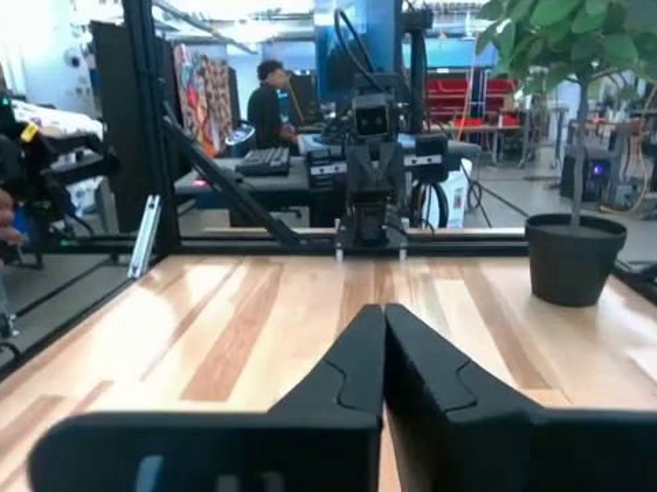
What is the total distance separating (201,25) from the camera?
13.564 feet

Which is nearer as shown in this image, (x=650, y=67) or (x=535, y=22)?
(x=535, y=22)

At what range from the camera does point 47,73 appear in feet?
12.81

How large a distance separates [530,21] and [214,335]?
0.48 meters

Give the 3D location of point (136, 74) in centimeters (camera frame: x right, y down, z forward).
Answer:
(-30.8, -27.5, 71.5)

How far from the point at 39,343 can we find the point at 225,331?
20.6cm

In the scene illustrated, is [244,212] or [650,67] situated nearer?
[650,67]

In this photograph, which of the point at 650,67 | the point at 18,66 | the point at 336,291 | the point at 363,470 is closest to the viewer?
the point at 363,470

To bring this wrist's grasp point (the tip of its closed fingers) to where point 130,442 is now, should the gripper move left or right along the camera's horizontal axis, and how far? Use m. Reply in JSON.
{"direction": "left", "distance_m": 0.028}

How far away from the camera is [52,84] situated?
3.96 m

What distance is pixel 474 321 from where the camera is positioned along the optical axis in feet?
1.75

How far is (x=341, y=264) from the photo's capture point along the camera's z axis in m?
0.73

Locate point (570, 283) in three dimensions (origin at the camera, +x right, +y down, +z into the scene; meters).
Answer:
(0.307, 0.048, 0.557)

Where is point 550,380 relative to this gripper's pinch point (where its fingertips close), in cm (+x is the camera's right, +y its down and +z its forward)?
(19.9, 10.9, 30.7)

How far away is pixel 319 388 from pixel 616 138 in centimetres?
472.1

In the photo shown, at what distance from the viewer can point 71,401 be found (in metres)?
0.41

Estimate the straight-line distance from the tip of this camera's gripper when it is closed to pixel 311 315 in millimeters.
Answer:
465

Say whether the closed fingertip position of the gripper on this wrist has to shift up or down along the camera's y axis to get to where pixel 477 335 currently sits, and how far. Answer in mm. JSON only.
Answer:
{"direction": "down", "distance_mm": 83}

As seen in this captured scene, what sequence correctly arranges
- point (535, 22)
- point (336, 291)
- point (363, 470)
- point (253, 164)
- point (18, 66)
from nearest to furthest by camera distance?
1. point (363, 470)
2. point (535, 22)
3. point (336, 291)
4. point (253, 164)
5. point (18, 66)

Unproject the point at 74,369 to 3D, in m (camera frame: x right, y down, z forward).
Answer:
(-0.261, 0.127, 0.458)

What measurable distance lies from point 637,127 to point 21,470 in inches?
186.77

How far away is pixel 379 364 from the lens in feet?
0.24

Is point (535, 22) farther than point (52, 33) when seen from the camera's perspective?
No

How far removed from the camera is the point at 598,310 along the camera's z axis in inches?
21.76

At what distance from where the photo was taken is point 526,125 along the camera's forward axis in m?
4.51

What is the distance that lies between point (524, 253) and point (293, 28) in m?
4.14

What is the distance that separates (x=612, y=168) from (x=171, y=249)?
4.18 m
